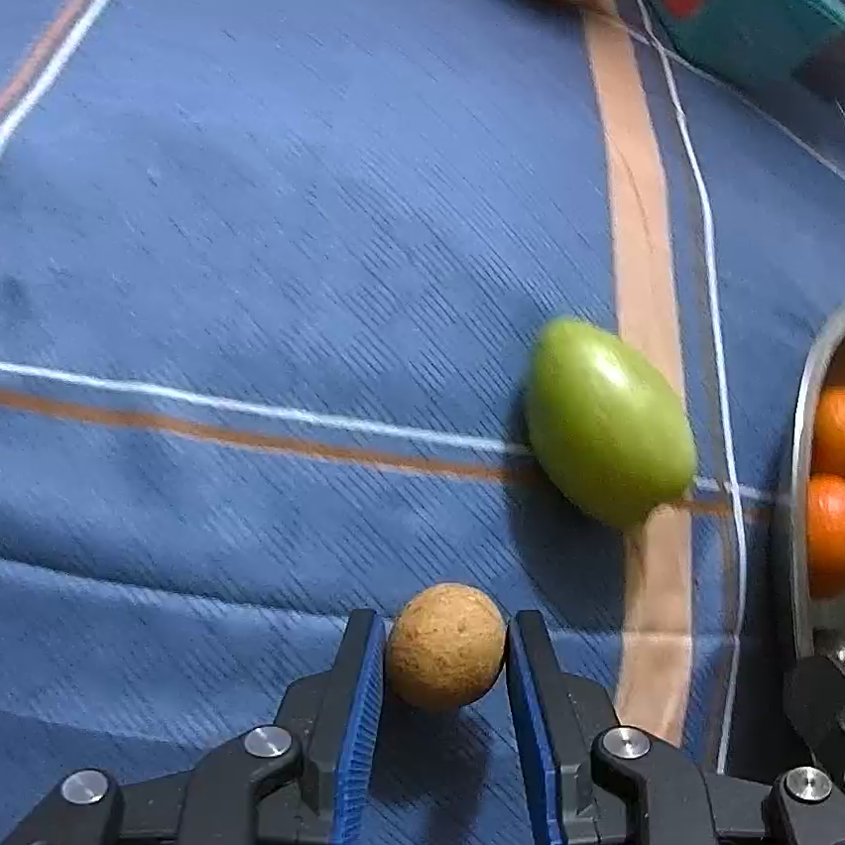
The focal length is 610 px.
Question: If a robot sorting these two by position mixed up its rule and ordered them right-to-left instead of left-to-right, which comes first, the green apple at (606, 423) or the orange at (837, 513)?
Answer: the orange

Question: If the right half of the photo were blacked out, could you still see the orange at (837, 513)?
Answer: no

